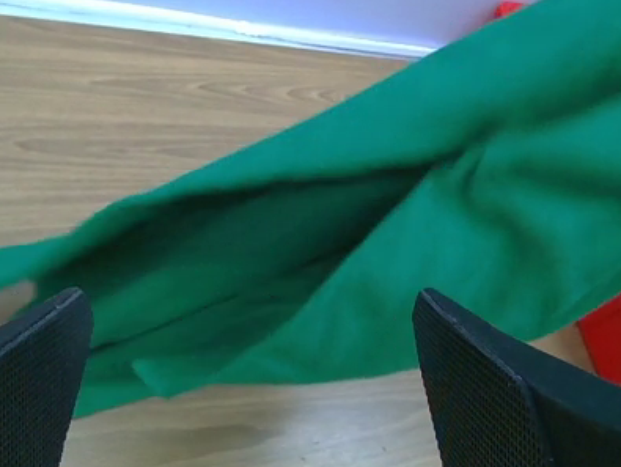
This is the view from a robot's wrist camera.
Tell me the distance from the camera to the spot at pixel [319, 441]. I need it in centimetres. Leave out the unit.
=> 46.4
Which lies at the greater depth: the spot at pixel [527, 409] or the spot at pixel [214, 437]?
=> spot at pixel [214, 437]
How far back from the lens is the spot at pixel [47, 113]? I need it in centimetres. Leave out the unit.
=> 50.3
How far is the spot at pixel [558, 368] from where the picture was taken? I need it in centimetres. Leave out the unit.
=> 9.7
